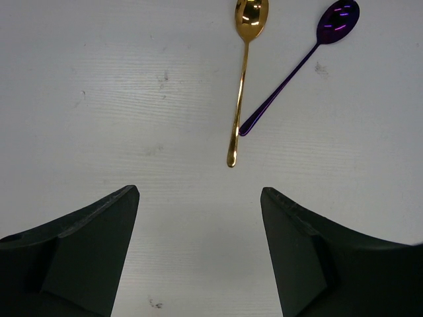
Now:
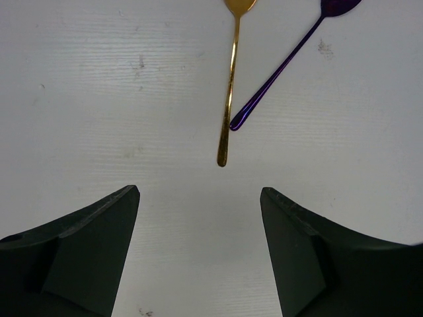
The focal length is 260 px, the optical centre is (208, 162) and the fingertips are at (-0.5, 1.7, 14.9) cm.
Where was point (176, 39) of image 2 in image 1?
[196, 59]
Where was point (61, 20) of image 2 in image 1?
[104, 41]
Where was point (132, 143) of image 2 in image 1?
[154, 143]
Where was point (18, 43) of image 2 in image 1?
[69, 58]
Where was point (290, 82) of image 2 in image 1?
[291, 97]
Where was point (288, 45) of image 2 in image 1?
[289, 66]
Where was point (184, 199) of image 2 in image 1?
[196, 196]
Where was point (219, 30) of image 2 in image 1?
[232, 52]
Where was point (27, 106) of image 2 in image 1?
[69, 108]
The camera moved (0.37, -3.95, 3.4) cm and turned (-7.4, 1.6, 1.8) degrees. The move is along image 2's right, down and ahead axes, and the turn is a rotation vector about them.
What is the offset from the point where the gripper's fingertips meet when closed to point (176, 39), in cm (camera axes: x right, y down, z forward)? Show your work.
Match in image 1: (196, 59)
Lens distortion: small
Without the rotation = (196, 59) rotated by (7.4, -1.6, -1.8) degrees = (184, 18)
Parallax in y = 18 - 39 = -21 px
Pixels from centre = 18 - 162 = -144 px
Depth = (focal length * move down - pixels from centre * move ahead) / parallax = (260 * (-3.95) - (-144) * 3.4) / (-21) = (-1027 - (-489.6)) / (-21) = -537.4 / (-21) = 25.6 cm
Right of the camera = (x - centre x) * depth / focal length = (176 - 208) * 25.6 / 260 = -3.2 cm
Down from the camera = (y - centre y) * depth / focal length = (39 - 162) * 25.6 / 260 = -12.1 cm
From the fingertips = (right, down, depth) - fingertips = (-3.2, -12.1, 25.6) - (-0.5, 1.7, 14.9) = (-2.7, -13.8, 10.7) cm
Between the fingers? no
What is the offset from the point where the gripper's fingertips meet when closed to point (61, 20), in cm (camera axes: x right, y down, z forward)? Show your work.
Match in image 1: (104, 41)
Lens distortion: small
Without the rotation = (104, 41) rotated by (7.4, -1.6, -1.8) degrees = (83, -1)
Parallax in x = 83 - 61 = 22 px
Pixels from centre = 83 - 208 = -125 px
Depth = (focal length * move right - pixels from centre * move ahead) / parallax = (260 * 0.37 - (-125) * 3.4) / 22 = (96.2 - (-425)) / 22 = 521.2 / 22 = 23.7 cm
Right of the camera: about -13.7 cm
Down from the camera: about -13.2 cm
From the fingertips = (right, down, depth) - fingertips = (-13.7, -13.2, 23.7) - (-0.5, 1.7, 14.9) = (-13.2, -14.9, 8.8) cm
Between the fingers? no
